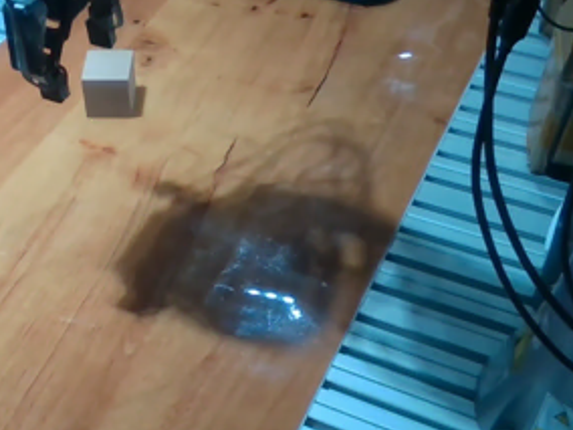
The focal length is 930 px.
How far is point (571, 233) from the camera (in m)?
0.713
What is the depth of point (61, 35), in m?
0.767
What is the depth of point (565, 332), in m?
0.693
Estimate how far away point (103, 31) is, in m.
0.856
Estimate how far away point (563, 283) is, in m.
0.700
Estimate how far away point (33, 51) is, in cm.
74.6
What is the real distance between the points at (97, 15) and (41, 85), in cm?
9.9
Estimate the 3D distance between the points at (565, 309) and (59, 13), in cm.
46.3
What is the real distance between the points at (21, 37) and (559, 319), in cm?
47.3
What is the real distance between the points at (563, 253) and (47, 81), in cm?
44.1
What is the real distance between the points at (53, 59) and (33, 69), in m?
0.024
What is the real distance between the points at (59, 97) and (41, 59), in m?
0.055
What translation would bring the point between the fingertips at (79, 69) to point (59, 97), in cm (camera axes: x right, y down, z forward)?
-1.3, 3.2, -3.5
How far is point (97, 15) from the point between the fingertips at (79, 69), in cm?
5.3
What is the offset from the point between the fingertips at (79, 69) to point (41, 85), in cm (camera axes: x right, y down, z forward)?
-2.7, 2.3, -4.6
